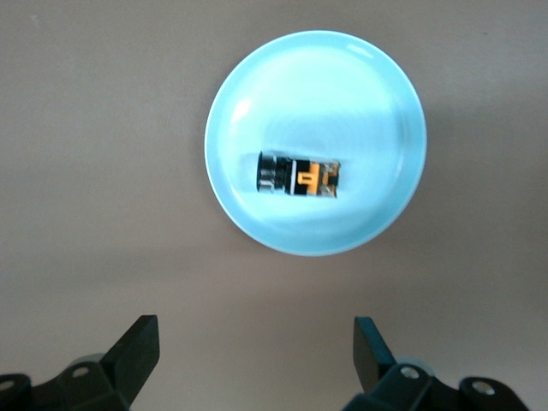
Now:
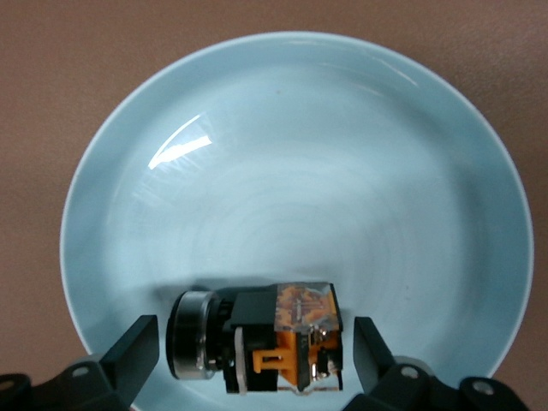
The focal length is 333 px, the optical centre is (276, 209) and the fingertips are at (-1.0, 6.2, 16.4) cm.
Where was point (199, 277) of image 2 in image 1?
[267, 150]
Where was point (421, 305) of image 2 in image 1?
[375, 176]
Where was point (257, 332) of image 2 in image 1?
[302, 164]
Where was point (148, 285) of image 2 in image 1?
[239, 153]
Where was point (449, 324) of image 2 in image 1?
[387, 188]
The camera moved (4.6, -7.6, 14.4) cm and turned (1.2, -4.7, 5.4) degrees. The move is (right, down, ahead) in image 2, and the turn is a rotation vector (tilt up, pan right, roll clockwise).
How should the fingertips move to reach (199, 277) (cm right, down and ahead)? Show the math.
Match in image 1: (267, 150)
Lens distortion: small
Without the rotation = (267, 150) rotated by (-1.2, 4.7, -5.4) degrees = (289, 157)
Parallax in y = 157 - 277 = -120 px
Pixels from centre = 157 - 209 = -52 px
Depth = (focal length × move down - pixels from centre × move ahead) / parallax = (333 × (-7.6) - (-52) × 14.4) / (-120) = (-2530.8 - (-748.8)) / (-120) = -1782 / (-120) = 14.8 cm
Right of the camera = (x - centre x) × depth / focal length = (199 - 276) × 14.8 / 333 = -3.4 cm
Down from the camera = (y - centre y) × depth / focal length = (277 - 209) × 14.8 / 333 = 3.0 cm
Offset = (right, down, depth) - fingertips = (-3.4, 3.0, 14.8) - (-1.0, 6.2, 16.4) = (-2.4, -3.2, -1.6) cm
Between the fingers? no
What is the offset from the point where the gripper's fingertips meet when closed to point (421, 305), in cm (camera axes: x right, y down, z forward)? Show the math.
Match in image 1: (375, 176)
Lens distortion: small
Without the rotation = (375, 176) rotated by (-1.2, 4.7, -5.4) degrees = (402, 171)
Parallax in y = 171 - 305 = -134 px
Pixels from centre = 171 - 209 = -38 px
Depth = (focal length × move down - pixels from centre × move ahead) / parallax = (333 × (-7.6) - (-38) × 14.4) / (-134) = (-2530.8 - (-547.2)) / (-134) = -1983.6 / (-134) = 14.8 cm
Right of the camera = (x - centre x) × depth / focal length = (421 - 276) × 14.8 / 333 = 6.4 cm
Down from the camera = (y - centre y) × depth / focal length = (305 - 209) × 14.8 / 333 = 4.3 cm
Offset = (right, down, depth) - fingertips = (6.4, 4.3, 14.8) - (-1.0, 6.2, 16.4) = (7.4, -1.9, -1.6) cm
Between the fingers? no
